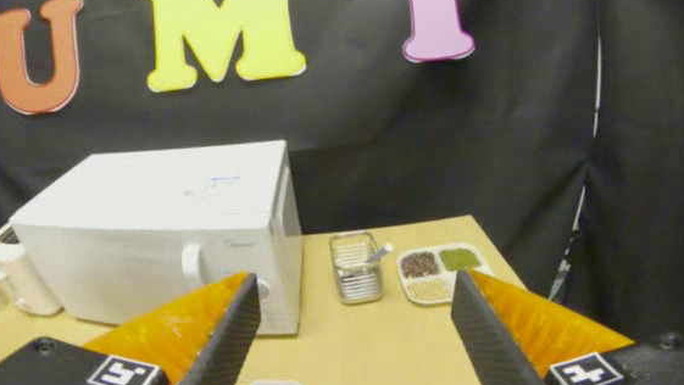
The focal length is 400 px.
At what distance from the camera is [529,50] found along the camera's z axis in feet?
2.641

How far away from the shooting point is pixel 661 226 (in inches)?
28.61

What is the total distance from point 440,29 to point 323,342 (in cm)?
73.4

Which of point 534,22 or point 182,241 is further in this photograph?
point 534,22

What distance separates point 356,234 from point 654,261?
797 mm

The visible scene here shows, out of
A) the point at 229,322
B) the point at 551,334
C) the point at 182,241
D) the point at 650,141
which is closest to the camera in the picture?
the point at 551,334

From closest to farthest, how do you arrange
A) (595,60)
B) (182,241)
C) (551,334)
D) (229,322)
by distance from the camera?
1. (551,334)
2. (229,322)
3. (182,241)
4. (595,60)

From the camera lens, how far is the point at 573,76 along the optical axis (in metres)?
0.835

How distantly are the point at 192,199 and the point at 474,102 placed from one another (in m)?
0.669

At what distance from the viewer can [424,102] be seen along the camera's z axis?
2.750 feet

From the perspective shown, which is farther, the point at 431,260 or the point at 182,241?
the point at 431,260

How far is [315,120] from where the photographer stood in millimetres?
839

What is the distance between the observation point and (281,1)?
727 mm

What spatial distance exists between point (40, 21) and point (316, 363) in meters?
1.003

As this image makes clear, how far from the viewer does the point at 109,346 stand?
0.090 m

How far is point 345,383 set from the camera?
1.606ft

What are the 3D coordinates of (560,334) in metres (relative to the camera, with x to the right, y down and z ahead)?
(0.063, 0.051, 0.095)

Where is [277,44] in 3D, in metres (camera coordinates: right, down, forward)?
(-0.141, -0.356, 0.768)

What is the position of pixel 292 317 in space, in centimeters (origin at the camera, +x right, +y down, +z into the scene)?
(-7.3, 21.5, 55.4)

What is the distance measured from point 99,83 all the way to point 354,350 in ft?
2.688

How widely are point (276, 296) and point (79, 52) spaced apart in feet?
2.466

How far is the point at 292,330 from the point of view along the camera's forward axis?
0.570m

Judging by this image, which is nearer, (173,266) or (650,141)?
(173,266)
